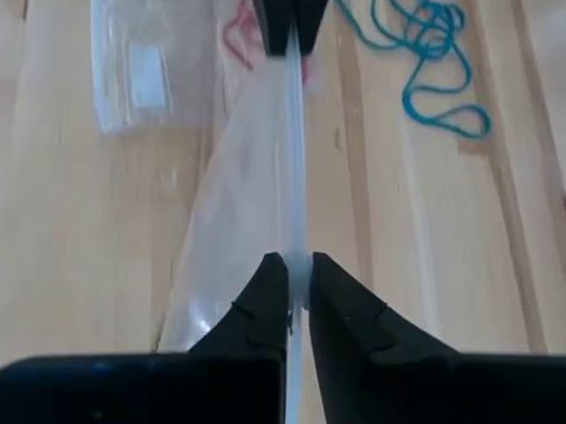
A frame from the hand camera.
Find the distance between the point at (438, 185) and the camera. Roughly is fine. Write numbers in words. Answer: Twenty-nine centimetres
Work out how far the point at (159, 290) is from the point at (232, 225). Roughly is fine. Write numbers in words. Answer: Six centimetres
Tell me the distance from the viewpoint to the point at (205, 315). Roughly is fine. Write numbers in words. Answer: Twenty-three centimetres
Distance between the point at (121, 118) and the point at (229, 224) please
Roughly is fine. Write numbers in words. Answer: Ten centimetres
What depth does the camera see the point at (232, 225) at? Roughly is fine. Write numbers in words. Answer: Twenty-five centimetres
